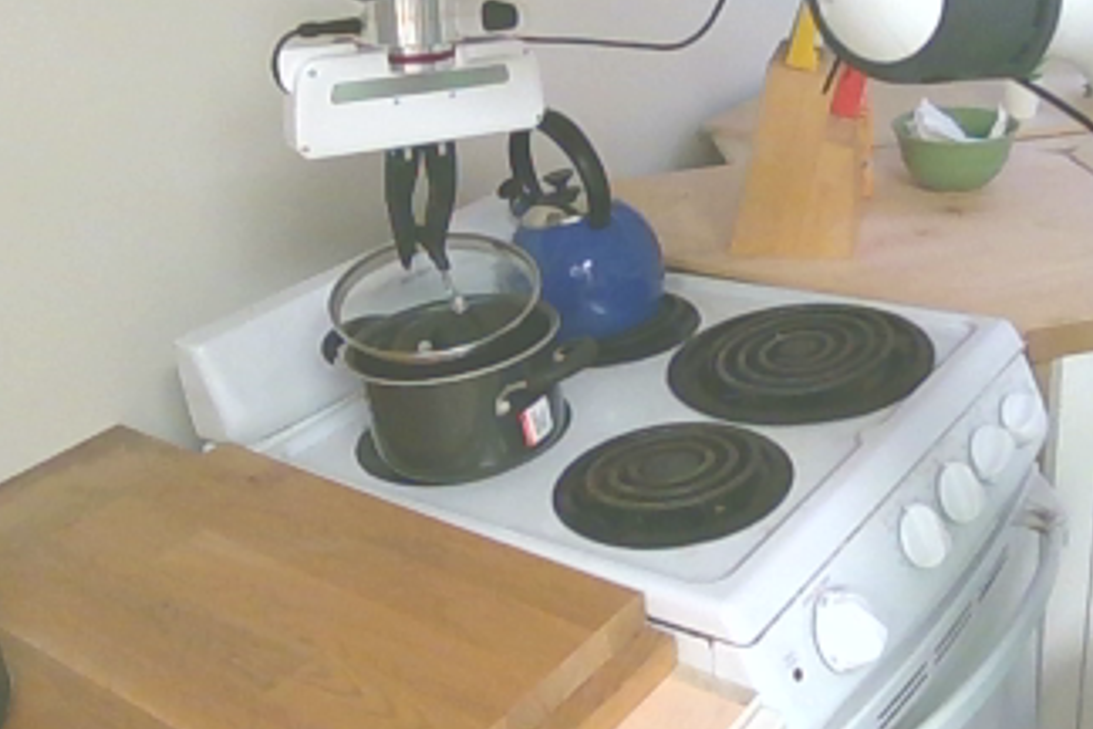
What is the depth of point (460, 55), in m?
1.01
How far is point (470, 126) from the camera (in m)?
1.04
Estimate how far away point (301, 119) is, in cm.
97.3
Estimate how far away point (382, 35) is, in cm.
96.9
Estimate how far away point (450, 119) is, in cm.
102.9
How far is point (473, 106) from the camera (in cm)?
103.5
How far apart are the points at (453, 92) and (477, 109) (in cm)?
2.4
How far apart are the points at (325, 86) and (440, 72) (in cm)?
8.8
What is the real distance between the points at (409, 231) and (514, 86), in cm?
13.9
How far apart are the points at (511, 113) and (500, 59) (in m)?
0.04
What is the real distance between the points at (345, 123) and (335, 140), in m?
0.01
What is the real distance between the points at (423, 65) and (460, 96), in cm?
4.5
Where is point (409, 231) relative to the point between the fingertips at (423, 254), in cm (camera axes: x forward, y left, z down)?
-2.4, 0.6, -1.7
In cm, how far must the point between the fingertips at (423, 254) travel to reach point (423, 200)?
4.4
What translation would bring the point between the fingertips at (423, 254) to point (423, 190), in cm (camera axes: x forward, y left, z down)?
-1.7, -0.3, -4.9
